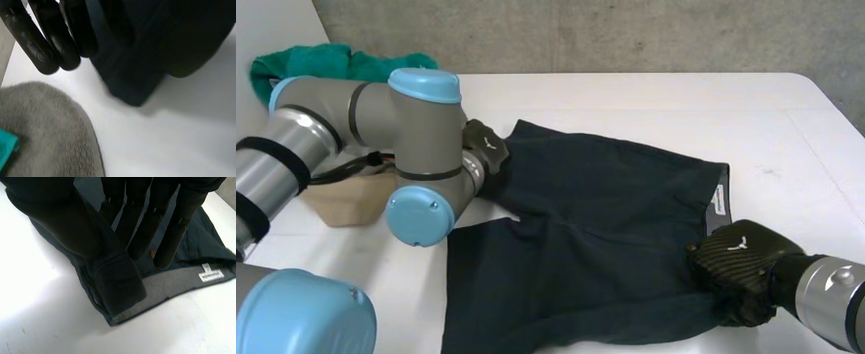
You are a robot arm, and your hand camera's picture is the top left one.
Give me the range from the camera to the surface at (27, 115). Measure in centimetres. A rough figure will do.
28cm
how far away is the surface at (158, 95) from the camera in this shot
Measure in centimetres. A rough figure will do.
18cm
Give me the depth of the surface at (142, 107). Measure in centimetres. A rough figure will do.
19cm
